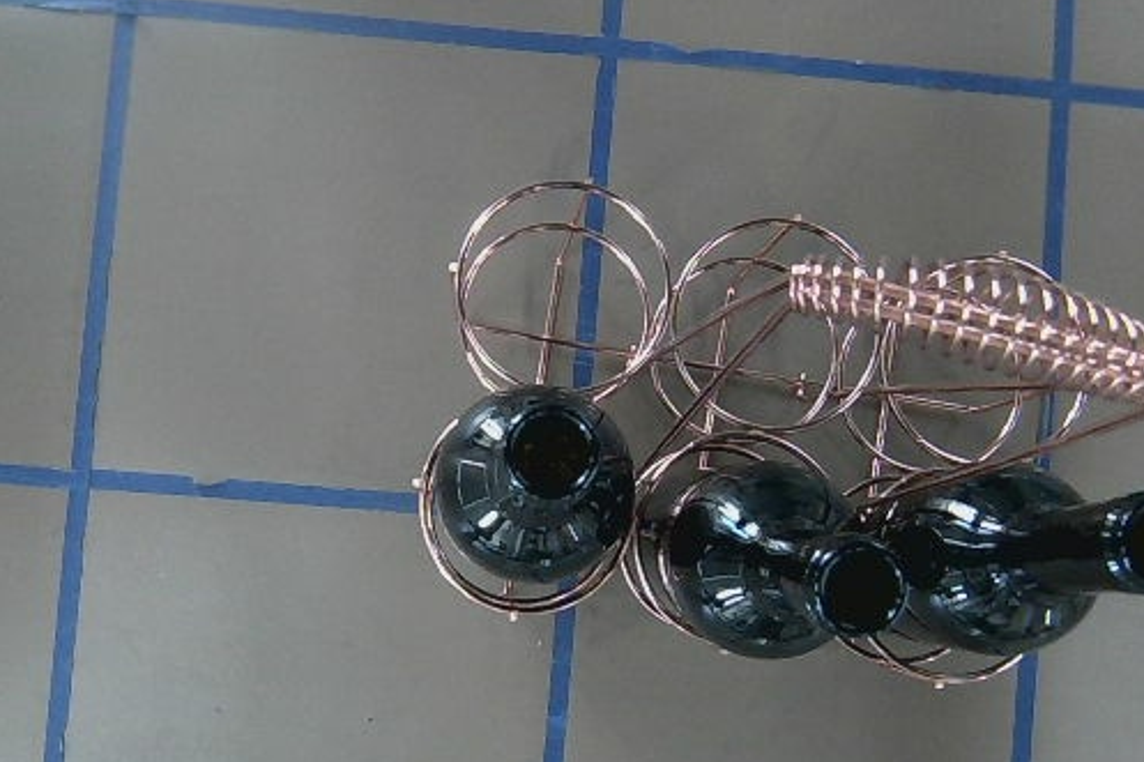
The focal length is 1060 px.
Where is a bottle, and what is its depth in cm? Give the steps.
Location: (1007, 555)
Edge pixels: (1017, 468), (1071, 628)
Size in the image = sqrt((1071 - 1017)^2 + (628 - 468)^2) = 169 px
Real size ≈ 5.8 cm
Distance = focal length * real size / size in the image = 1060 * 5.8 / 169 = 36.4 cm
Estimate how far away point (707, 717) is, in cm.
53.4
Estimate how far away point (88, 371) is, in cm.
52.4
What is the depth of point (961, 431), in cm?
54.2
